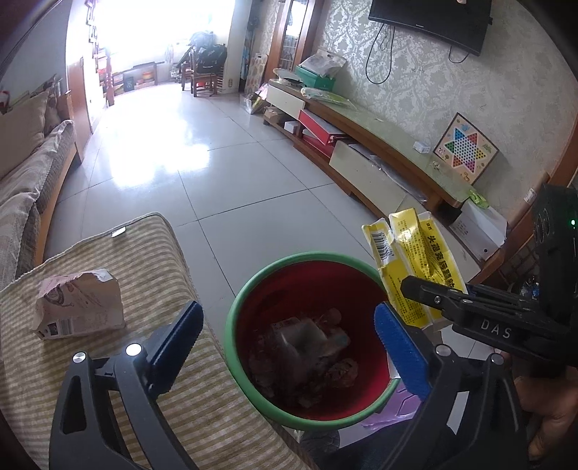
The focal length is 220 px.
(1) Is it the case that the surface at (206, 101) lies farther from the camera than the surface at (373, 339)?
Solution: yes
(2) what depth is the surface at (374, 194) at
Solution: 102.8 centimetres
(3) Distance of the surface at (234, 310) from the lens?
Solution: 25.2 centimetres
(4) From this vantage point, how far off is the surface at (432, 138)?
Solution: 97.4 centimetres
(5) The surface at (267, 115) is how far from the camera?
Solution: 155.3 centimetres
